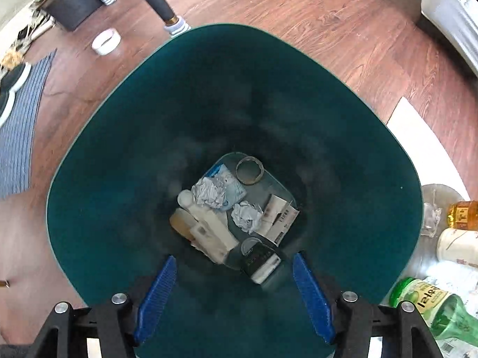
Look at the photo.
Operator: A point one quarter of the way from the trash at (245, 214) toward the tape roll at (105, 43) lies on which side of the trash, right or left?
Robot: Left
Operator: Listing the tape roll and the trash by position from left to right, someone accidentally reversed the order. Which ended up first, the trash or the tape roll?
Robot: The trash
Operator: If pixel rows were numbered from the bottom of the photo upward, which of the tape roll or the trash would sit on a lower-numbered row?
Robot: The trash
